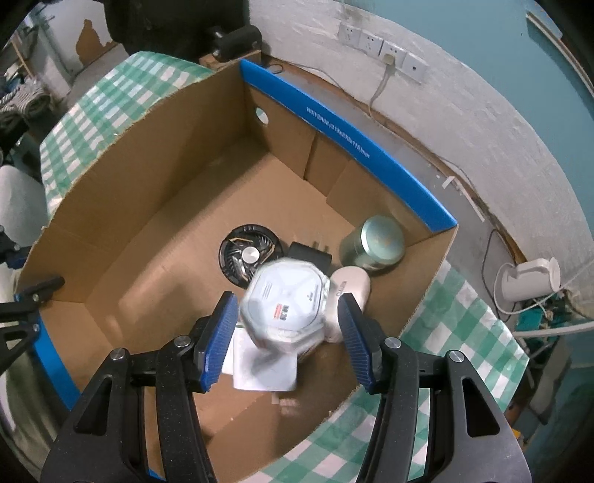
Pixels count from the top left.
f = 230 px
measured distance the blurred white octagonal container at column 283, row 306 to the spot at column 245, row 267 - 74mm
measured distance the spot at column 325, row 101 to the spot at column 195, row 199 - 821mm
measured distance the spot at column 335, row 365 to the spot at column 201, row 291 - 145mm
measured distance the spot at column 411, row 176 to the spot at column 372, row 348 - 117mm
depth of the spot at column 335, row 365 - 139mm
sensor-to-blurred white octagonal container at column 283, row 306 distance - 133mm
depth margin the spot at column 411, row 176 over the spot at column 372, row 348 - 64mm
the spot at column 245, row 267 compared to the spot at column 195, row 199, nearer - the spot at column 245, row 267
